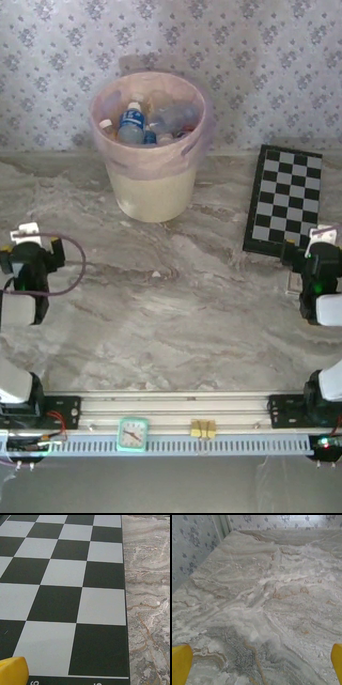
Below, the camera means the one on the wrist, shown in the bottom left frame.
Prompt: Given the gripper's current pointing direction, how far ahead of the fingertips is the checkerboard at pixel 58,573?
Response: about 3.8 inches

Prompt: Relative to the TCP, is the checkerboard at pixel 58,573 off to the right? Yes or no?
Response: no

